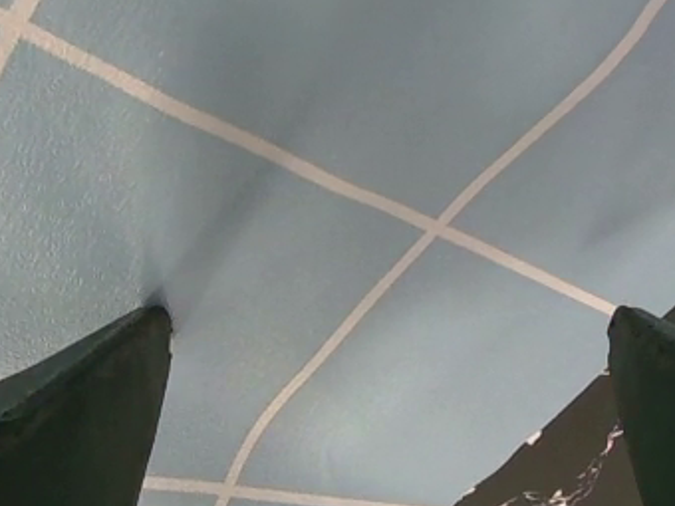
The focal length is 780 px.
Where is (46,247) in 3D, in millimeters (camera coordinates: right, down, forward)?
(-49, -1, 136)

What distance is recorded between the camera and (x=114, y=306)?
0.485 ft

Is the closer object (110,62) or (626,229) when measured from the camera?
(110,62)

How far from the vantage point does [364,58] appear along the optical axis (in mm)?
125

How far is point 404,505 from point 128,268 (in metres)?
0.113

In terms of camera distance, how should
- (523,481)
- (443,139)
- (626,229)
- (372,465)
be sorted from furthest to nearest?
(523,481) > (372,465) > (626,229) > (443,139)

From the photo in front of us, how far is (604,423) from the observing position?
8.57 inches

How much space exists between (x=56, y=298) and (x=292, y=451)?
0.071 m

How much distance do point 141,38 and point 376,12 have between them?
0.117ft

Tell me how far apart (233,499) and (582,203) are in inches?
4.32

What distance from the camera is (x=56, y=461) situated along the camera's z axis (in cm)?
10.5

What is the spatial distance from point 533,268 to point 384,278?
0.033 m

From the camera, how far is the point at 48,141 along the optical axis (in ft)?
0.406

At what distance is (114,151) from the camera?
12.7 cm

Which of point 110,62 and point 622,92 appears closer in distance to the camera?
point 110,62

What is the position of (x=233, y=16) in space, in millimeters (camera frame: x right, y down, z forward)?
(-15, -35, 116)

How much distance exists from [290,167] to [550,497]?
0.156m

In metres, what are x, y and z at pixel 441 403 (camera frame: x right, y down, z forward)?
(0.026, 0.037, 0.190)

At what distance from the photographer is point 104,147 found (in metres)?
0.126

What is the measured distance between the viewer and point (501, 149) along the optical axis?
14.2 cm

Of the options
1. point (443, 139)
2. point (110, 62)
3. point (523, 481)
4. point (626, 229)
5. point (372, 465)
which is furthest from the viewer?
point (523, 481)

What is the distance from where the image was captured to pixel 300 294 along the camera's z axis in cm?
15.6

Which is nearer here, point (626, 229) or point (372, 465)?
point (626, 229)
